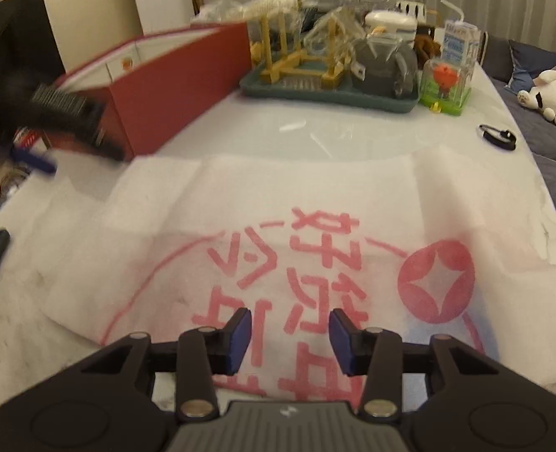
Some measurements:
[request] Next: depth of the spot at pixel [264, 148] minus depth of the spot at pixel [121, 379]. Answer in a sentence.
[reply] The spot at pixel [264, 148] sits deeper in the scene than the spot at pixel [121, 379], by 270 mm.
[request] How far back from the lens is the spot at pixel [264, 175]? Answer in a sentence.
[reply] The spot at pixel [264, 175] sits 289 mm from the camera.
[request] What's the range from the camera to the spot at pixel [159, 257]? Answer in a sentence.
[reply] The spot at pixel [159, 257] appears at a camera distance of 240 mm.
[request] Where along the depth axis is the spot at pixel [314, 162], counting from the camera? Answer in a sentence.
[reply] The spot at pixel [314, 162] lies at roughly 307 mm from the camera.
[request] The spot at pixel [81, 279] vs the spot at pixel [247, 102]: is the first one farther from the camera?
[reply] no
